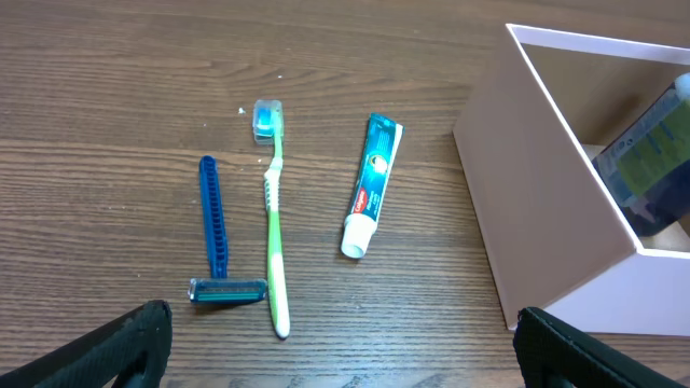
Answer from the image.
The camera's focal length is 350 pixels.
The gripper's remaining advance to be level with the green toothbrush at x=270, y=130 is 201 mm.
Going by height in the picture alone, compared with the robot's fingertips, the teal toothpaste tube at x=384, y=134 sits higher.
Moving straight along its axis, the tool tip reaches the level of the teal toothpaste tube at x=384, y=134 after 214 mm.
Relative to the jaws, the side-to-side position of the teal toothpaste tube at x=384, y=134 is 31 mm to the right.
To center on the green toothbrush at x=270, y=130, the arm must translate left.
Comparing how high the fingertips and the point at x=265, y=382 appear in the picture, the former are higher.
